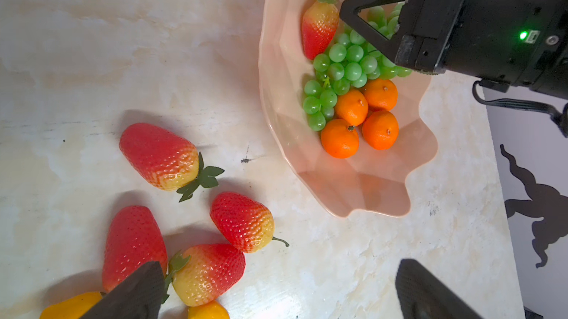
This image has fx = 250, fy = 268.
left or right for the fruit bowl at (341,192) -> Confirmed: right.
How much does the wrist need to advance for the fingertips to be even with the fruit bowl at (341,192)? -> About 0.133 m along the axis.
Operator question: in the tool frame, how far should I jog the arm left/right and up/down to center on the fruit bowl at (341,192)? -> The gripper should go 0.065 m right and 0.069 m down.
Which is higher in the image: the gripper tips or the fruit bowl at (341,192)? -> In the image, the fruit bowl at (341,192) appears higher than the gripper tips.
